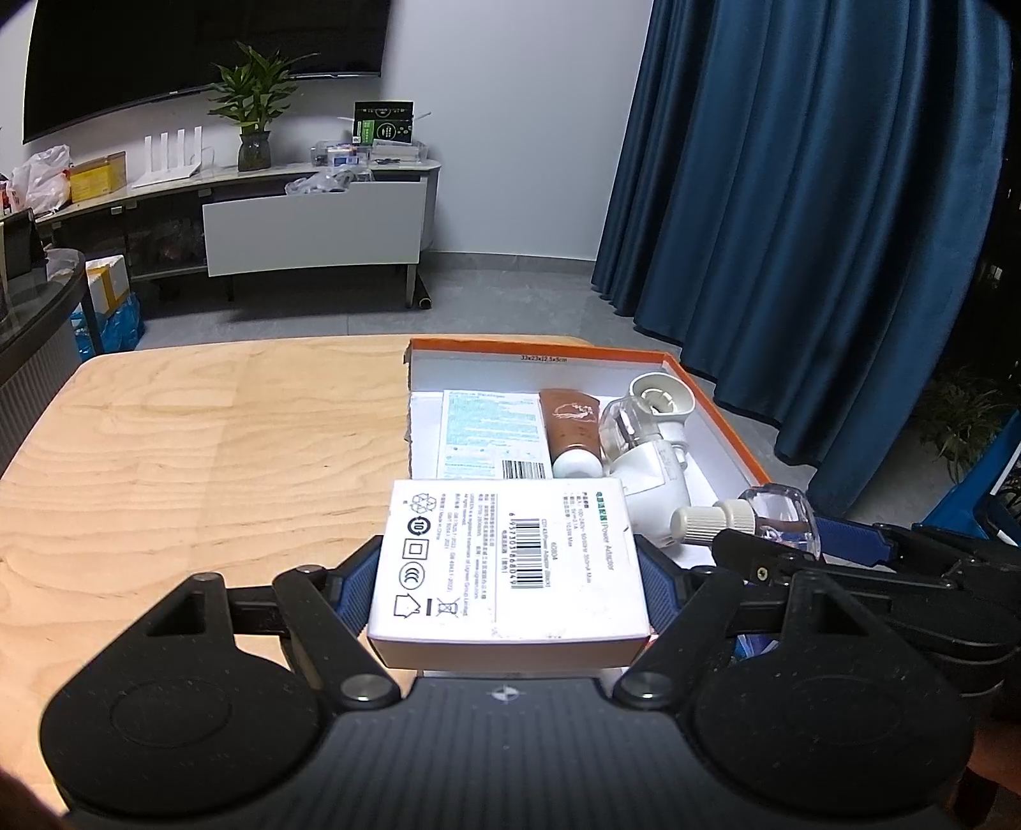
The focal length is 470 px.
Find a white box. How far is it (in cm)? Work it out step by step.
Position in the image: (501, 578)
Edge pixels: (376, 577), (640, 575)
Size in pixels = sqrt((640 - 376)^2 + (577 - 575)^2) = 264 px
Real size ≈ 7.3 cm
Distance from the camera = focal length * real size / size in pixels = 470 * 7.3 / 264 = 13.0 cm
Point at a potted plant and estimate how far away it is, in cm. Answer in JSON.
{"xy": [253, 90], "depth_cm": 90.0}
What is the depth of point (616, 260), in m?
1.59
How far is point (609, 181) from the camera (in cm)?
157.6
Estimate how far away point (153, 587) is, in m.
0.20
